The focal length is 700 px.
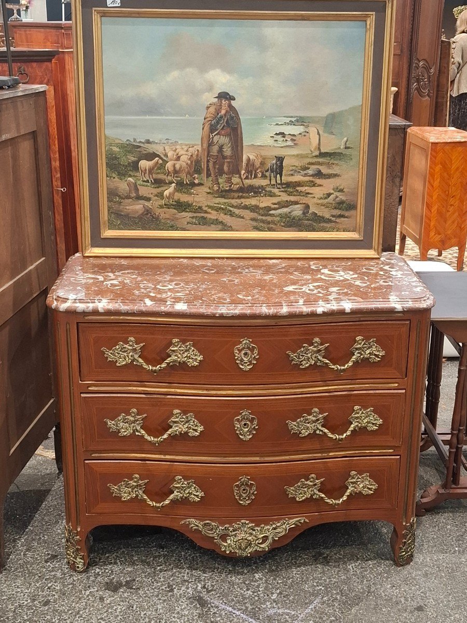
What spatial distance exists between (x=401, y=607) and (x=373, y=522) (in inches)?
18.1

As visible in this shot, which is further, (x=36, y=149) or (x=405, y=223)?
(x=405, y=223)

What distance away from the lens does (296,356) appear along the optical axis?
218 cm

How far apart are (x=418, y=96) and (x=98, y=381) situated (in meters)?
6.00

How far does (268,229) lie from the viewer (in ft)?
8.32

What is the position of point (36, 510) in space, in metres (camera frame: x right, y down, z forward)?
(-0.79, 0.79, 2.77)

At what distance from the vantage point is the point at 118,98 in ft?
7.84

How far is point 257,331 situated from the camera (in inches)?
84.3

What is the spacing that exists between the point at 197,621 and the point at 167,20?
6.42 ft

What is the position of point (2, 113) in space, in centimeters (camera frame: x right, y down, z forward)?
(-74, -63, 223)

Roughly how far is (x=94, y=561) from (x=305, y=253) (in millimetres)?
1341

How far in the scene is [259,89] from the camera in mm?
2387

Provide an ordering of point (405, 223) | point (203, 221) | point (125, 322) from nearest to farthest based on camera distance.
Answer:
1. point (125, 322)
2. point (203, 221)
3. point (405, 223)

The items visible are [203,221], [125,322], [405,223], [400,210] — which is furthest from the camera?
[400,210]

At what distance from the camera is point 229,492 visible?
7.61 ft

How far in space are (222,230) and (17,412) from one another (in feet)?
3.26

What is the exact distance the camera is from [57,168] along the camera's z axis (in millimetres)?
3814

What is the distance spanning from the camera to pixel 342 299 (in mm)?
2156

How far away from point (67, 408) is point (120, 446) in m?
0.21

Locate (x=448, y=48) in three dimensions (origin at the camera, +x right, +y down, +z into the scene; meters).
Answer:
(2.25, -2.75, 7.29)

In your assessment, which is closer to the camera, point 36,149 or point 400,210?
point 36,149

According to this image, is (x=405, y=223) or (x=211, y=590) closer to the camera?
(x=211, y=590)

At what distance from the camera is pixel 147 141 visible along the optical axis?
2.44 metres
